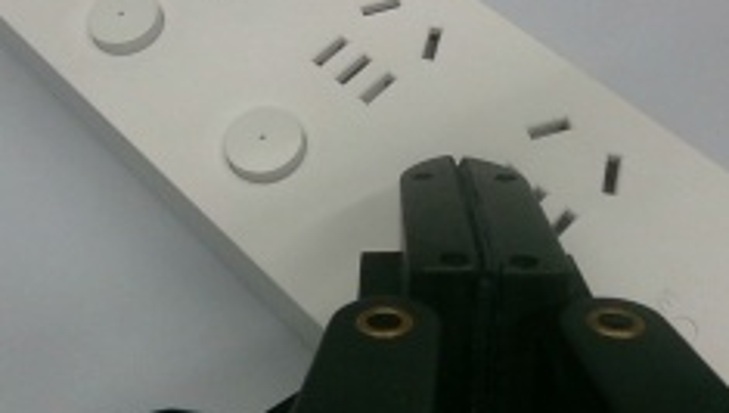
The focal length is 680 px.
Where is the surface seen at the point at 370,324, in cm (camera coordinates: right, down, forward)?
(0.1, 1.4, 7.7)

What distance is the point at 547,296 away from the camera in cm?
7.9

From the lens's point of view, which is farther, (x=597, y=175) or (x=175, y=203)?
(x=175, y=203)

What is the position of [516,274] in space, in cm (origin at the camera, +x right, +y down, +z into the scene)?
(1.8, 0.8, 7.9)

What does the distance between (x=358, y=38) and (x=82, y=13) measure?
5.8 centimetres

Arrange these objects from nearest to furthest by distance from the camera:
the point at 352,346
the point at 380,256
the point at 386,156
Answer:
the point at 352,346 < the point at 380,256 < the point at 386,156

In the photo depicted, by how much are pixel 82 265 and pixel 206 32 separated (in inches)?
2.32

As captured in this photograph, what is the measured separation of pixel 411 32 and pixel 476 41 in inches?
0.51

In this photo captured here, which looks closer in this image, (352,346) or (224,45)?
(352,346)

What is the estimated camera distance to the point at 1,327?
0.489 ft

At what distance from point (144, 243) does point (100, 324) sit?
0.066 feet

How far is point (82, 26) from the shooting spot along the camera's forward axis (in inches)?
5.70

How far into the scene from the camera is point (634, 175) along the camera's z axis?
11.6 cm

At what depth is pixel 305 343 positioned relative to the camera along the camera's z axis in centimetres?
14.0

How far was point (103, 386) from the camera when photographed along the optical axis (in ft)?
0.46

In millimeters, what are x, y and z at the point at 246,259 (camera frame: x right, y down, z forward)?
(-21, 9, 121)

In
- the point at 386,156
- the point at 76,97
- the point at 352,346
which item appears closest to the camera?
the point at 352,346

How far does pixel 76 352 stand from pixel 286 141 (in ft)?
0.22

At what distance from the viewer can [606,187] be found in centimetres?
11.7

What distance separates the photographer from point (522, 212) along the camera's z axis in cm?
9.2

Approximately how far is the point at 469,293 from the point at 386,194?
0.04 metres

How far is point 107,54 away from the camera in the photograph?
14.1 centimetres

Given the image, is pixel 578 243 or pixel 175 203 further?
pixel 175 203
